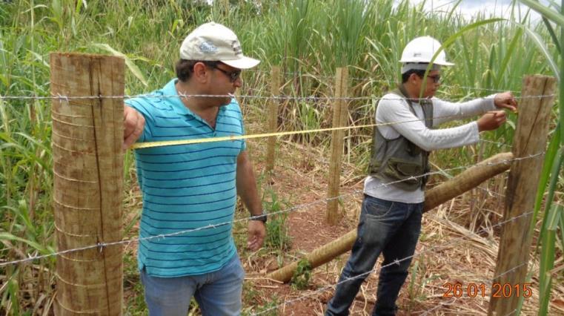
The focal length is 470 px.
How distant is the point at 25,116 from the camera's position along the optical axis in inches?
75.6

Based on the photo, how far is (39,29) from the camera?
2.08 m

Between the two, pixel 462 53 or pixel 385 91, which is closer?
pixel 462 53

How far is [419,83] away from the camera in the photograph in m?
2.17

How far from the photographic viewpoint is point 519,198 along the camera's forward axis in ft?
6.64

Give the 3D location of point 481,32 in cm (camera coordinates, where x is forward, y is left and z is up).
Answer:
(459, -196, 123)

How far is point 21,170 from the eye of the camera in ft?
7.26

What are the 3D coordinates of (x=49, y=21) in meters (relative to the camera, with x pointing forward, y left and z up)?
(3.18, 1.58, 0.92)

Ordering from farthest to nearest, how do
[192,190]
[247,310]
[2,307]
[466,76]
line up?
1. [466,76]
2. [247,310]
3. [2,307]
4. [192,190]

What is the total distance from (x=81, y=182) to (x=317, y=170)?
3958mm

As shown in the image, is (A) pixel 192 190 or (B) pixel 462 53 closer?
(A) pixel 192 190

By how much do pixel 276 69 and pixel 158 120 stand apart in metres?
3.06

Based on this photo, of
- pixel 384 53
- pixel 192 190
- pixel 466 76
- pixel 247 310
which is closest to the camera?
pixel 192 190

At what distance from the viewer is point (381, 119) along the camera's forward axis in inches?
85.2

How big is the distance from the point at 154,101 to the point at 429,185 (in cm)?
310

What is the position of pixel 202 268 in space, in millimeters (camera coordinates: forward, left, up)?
(1568, 266, -371)

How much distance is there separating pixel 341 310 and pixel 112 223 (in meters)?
1.58

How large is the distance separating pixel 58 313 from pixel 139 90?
1.99m

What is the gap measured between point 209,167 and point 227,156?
0.31 ft

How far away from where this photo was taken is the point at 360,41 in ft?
15.2

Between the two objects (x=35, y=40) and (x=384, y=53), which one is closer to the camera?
(x=35, y=40)

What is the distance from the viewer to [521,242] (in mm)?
2092

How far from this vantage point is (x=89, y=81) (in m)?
0.89
